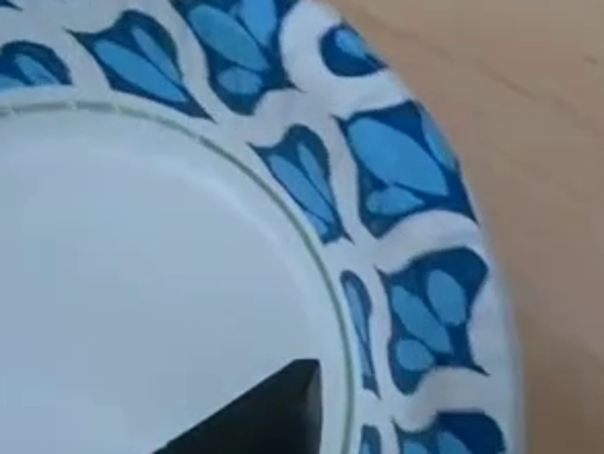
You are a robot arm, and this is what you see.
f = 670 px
### Let me know whether the spot at x=9, y=190 is farther from the camera than 6.6 cm.
a: No b: Yes
b: Yes

### I need the actual distance from the spot at x=106, y=164 to the spot at x=446, y=15, not the on-screen one.
a: 23 cm b: 14 cm c: 9 cm
c: 9 cm

### From the camera's point of view, which is nearer: the spot at x=386, y=102 or the spot at x=192, y=100?
a: the spot at x=386, y=102 b: the spot at x=192, y=100
a: the spot at x=386, y=102

### I want to know how far the spot at x=108, y=283 is from the camera.
a: 16 cm b: 9 cm
a: 16 cm

